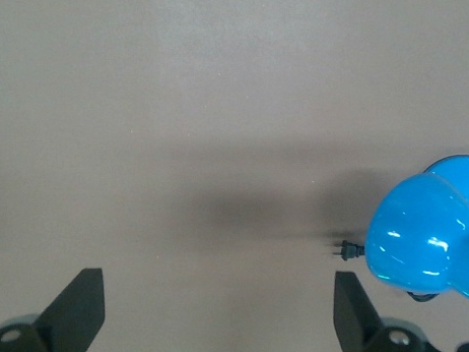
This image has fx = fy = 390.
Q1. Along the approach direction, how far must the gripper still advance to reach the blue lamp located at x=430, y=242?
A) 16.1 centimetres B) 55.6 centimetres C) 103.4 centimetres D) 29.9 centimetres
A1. A) 16.1 centimetres

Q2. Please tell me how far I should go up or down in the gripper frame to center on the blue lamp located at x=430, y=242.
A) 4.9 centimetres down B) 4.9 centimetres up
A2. A) 4.9 centimetres down

